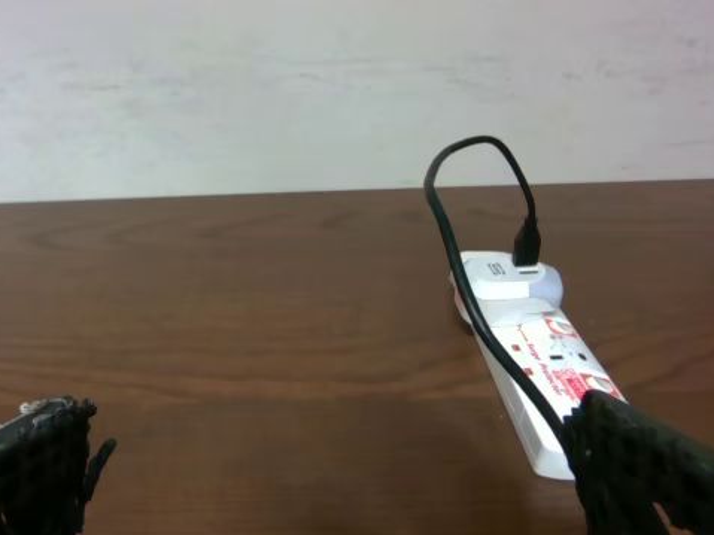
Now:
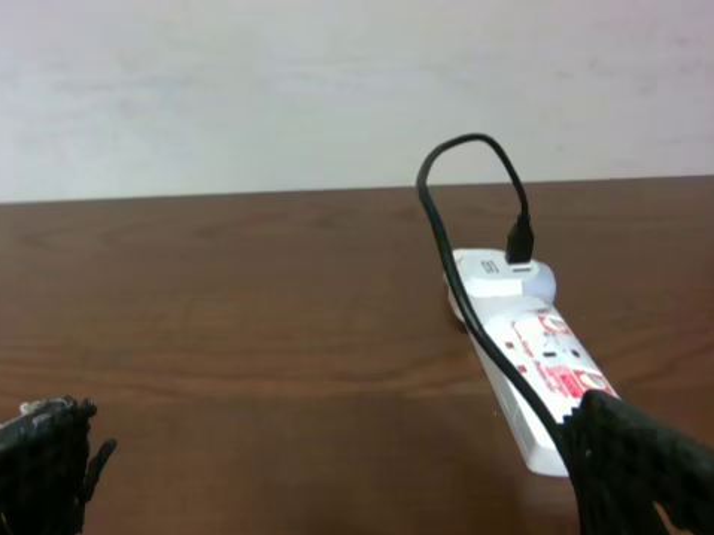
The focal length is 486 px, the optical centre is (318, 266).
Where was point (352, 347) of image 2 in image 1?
[358, 349]
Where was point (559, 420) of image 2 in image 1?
[562, 422]
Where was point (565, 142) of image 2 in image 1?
[572, 144]
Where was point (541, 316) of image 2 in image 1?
[548, 319]
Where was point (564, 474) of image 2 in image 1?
[570, 477]
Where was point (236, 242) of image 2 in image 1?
[241, 242]
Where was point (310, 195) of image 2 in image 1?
[316, 196]
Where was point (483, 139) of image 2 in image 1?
[491, 141]
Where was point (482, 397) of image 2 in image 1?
[488, 399]
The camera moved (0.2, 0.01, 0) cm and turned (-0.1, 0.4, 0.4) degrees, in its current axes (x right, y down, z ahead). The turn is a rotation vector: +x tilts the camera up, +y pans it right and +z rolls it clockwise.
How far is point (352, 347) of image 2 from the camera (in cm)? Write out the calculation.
In image 1: (358, 349)
Lens distortion: small
Corrected for the turn = (358, 349) rotated by (0.1, -0.4, -0.4) degrees = (355, 348)
Disparity in x = 355 - 352 = 3 px, too small to triangulate
Depth ≈ 36.3 cm
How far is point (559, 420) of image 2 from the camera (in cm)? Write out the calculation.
In image 1: (562, 422)
Lens distortion: small
Corrected for the turn = (562, 422) rotated by (0.1, -0.4, -0.4) degrees = (559, 419)
Disparity in y = 419 - 420 = -1 px, too small to triangulate
Depth ≈ 26.6 cm
